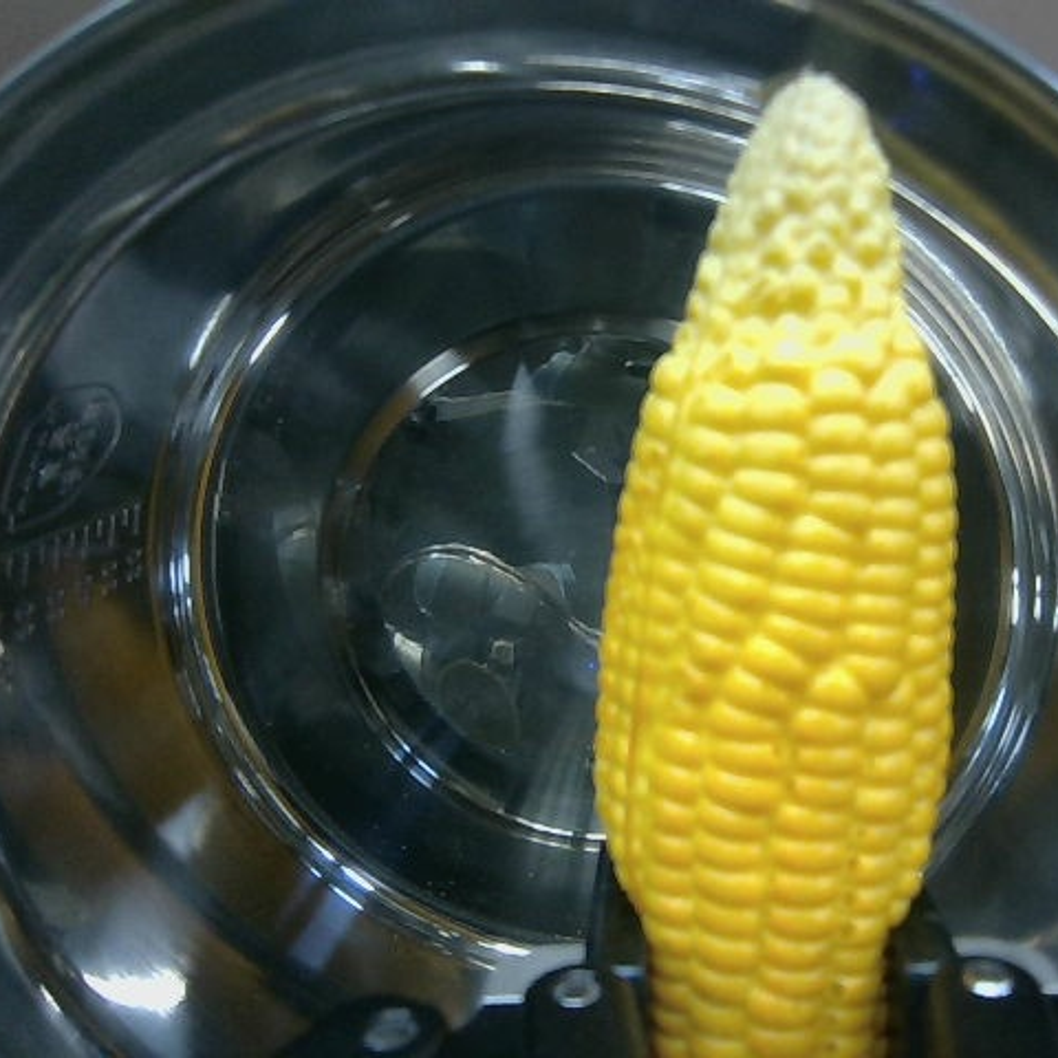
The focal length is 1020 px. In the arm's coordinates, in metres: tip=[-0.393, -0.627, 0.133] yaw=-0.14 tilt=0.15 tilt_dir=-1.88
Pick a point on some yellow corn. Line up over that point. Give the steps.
Yellow corn: pixel (779, 644)
Where the gripper would land: (748, 898)
Error right in the picture ≈ 0.001 m
Error up in the picture ≈ 0.055 m
Picture right, in the arm's axes = (cos(yaw), sin(yaw)) = (cos(-0.14), sin(-0.14)) = (0.990, -0.140)
Picture up, in the arm's axes = (-sin(yaw), cos(yaw)) = (0.140, 0.990)
Move = error right · picture right + error up · picture up = 0.001 · (0.990, -0.140) + 0.055 · (0.140, 0.990) = (0.009, 0.054) m
Target = tip + move = (-0.393, -0.627) + (0.009, 0.054) = (-0.384, -0.573) m
Distance to move = √(0.009² + 0.054²) = 0.055 m
Lined up before moving (within 0.02 m)? 0.055 ≥ 0.02, so no
